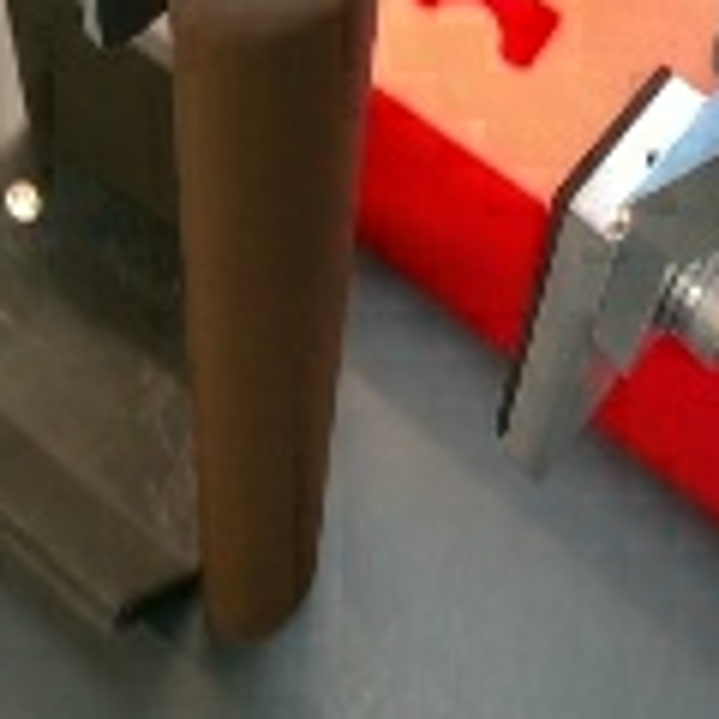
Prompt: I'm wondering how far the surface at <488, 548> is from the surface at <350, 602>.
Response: Close to 4.0 cm.

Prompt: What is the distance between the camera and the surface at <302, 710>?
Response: The surface at <302, 710> sits about 23.4 cm away.

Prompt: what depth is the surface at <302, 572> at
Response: I'd say 23.1 cm.

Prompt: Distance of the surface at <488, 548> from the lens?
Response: I'd estimate 26.0 cm.

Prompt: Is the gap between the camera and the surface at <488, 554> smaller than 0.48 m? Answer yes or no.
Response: Yes.

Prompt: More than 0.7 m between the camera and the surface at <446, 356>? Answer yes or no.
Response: No.

